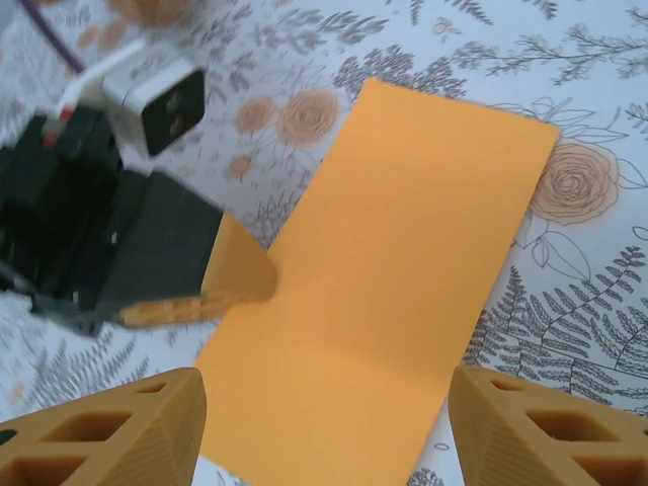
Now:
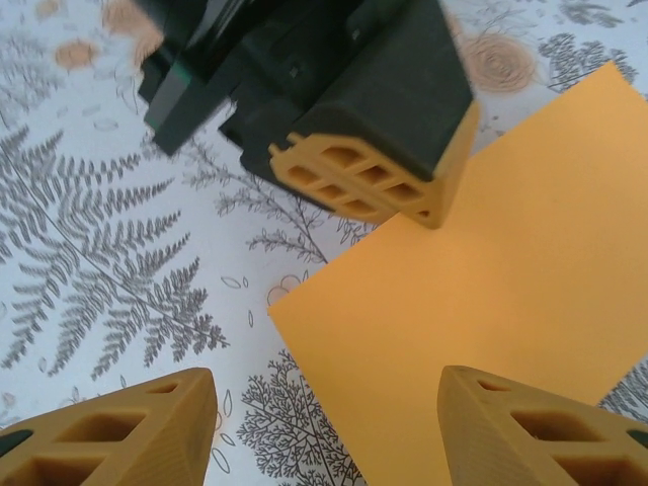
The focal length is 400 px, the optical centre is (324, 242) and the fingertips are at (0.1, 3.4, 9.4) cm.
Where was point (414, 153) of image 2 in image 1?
[178, 293]
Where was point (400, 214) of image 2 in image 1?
[232, 306]
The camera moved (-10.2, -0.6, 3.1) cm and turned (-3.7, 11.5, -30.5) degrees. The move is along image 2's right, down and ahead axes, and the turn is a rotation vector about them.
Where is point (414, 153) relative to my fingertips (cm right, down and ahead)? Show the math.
Same point in image 1: (178, 293)
Lens distortion: small
Without the rotation = (178, 293) rotated by (3.7, -11.5, 30.5) degrees = (83, 160)
Disparity in x = 83 − 414 = -331 px
Pixels from centre = 83 − 324 = -241 px
Depth = (focal length × move right − pixels from centre × move ahead) ÷ disparity = (400 × (-10.2) − (-241) × 3.1) ÷ (-331) = (-4080 − (-747.1)) ÷ (-331) = -3332.9 ÷ (-331) = 10.1 cm
Right of the camera = (x − centre x) × depth ÷ focal length = (414 − 324) × 10.1 ÷ 400 = 2.3 cm
Down from the camera = (y − centre y) × depth ÷ focal length = (153 − 242) × 10.1 ÷ 400 = -2.2 cm
From the fingertips = (right, down, depth) − fingertips = (2.3, -2.2, 10.1) − (0.1, 3.4, 9.4) = (2.2, -5.6, 0.7) cm
Would the fingertips close on that exact spot? no
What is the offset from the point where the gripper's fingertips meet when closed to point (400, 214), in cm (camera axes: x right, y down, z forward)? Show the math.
Same point in image 1: (232, 306)
Lens distortion: small
Without the rotation = (232, 306) rotated by (3.7, -11.5, 30.5) degrees = (132, 203)
Disparity in x = 132 − 400 = -268 px
Pixels from centre = 132 − 324 = -192 px
Depth = (focal length × move right − pixels from centre × move ahead) ÷ disparity = (400 × (-10.2) − (-192) × 3.1) ÷ (-268) = (-4080 − (-595.2)) ÷ (-268) = -3484.8 ÷ (-268) = 13.0 cm
Right of the camera = (x − centre x) × depth ÷ focal length = (400 − 324) × 13.0 ÷ 400 = 2.5 cm
Down from the camera = (y − centre y) × depth ÷ focal length = (214 − 242) × 13.0 ÷ 400 = -0.9 cm
From the fingertips = (right, down, depth) − fingertips = (2.5, -0.9, 13.0) − (0.1, 3.4, 9.4) = (2.4, -4.3, 3.6) cm
Would the fingertips close on that exact spot? no
